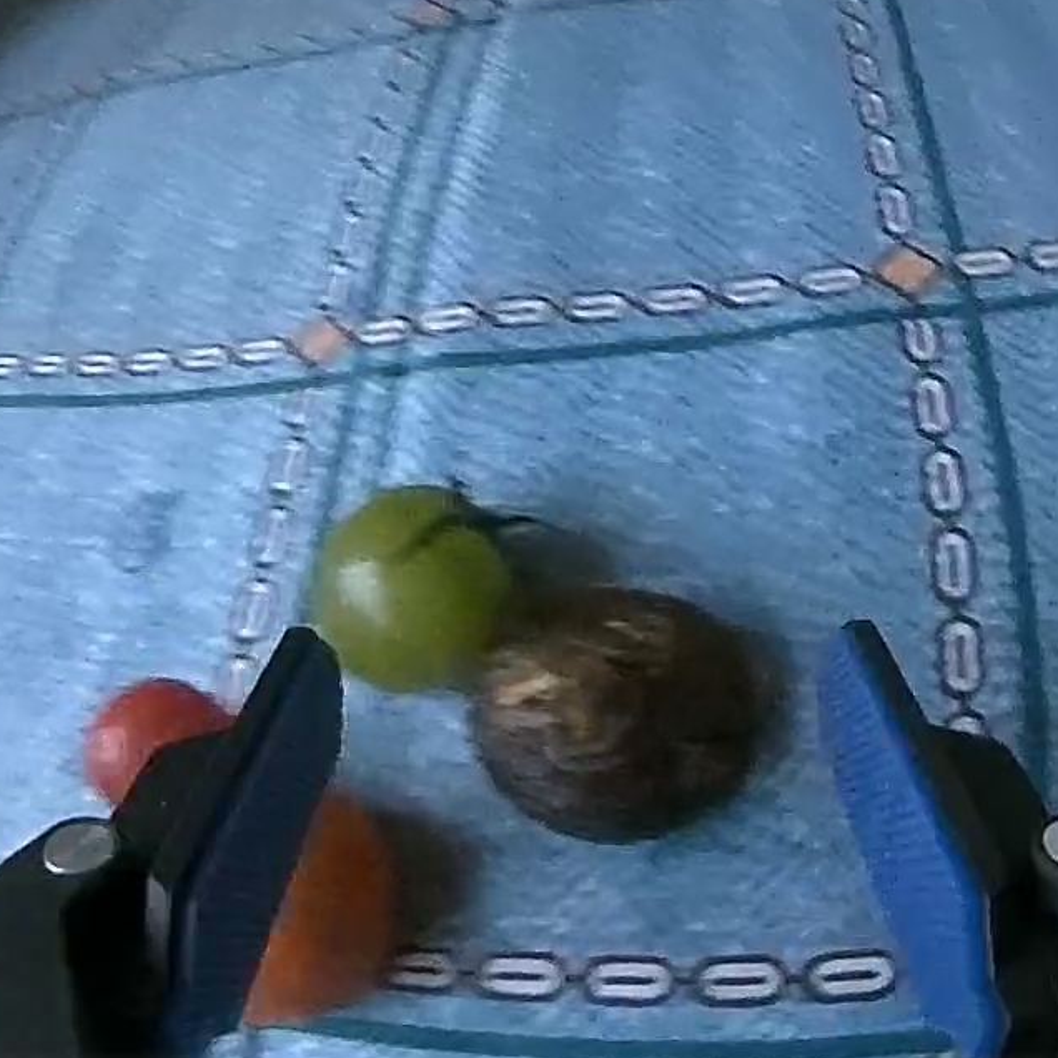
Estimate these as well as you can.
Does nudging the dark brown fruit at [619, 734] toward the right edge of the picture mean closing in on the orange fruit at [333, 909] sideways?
no
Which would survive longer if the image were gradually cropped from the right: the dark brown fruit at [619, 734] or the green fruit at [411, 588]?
the green fruit
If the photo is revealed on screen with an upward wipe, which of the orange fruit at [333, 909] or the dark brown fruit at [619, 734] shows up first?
the orange fruit
